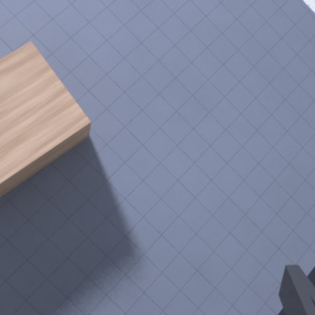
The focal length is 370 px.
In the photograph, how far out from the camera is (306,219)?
201mm

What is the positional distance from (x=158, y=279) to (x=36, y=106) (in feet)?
0.328

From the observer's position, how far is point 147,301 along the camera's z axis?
0.179 m

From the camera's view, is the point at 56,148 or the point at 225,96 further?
the point at 225,96

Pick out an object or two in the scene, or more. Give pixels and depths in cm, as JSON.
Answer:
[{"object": "block", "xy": [6, 128], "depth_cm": 14.6}]

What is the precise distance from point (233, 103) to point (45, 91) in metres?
0.101

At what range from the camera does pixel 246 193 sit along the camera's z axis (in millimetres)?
196

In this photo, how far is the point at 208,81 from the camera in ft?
0.654

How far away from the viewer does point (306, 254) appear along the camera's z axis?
19.8 cm

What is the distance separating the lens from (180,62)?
198mm

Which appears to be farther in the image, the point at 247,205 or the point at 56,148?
the point at 247,205

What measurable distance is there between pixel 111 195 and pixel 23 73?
2.75 inches

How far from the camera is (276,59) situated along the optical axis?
0.687 ft

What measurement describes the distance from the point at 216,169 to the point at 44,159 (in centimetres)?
8.7

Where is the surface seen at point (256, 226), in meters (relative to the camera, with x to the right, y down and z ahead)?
(0.052, 0.037, 0.195)

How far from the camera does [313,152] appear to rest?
207 millimetres

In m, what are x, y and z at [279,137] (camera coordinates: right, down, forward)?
(0.068, -0.011, 0.204)
